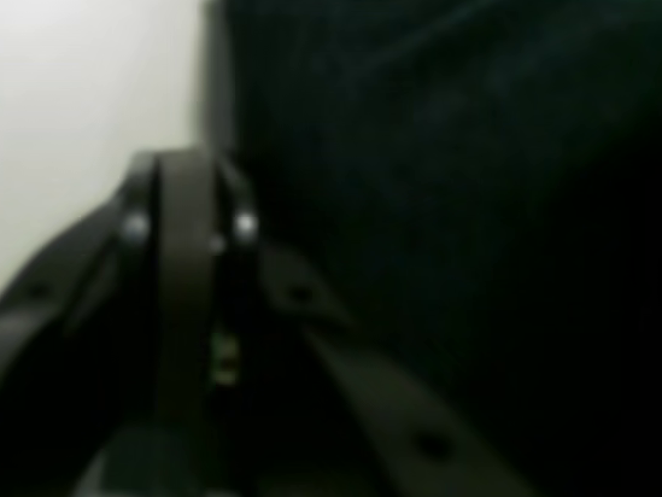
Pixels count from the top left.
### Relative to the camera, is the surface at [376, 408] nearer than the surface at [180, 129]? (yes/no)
Yes.

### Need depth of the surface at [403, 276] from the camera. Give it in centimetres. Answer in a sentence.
The surface at [403, 276] sits about 12.0 cm away.

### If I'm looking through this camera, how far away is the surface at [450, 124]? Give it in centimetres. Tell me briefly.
Maybe 12.5 cm.

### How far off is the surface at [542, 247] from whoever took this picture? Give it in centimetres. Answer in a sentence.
It's roughly 12.9 cm from the lens.

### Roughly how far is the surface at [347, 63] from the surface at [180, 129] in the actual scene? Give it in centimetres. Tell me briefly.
~3.2 cm

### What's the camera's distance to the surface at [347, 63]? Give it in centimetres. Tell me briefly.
Close to 12.0 cm.

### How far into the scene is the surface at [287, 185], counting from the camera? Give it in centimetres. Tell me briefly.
11.2 cm.

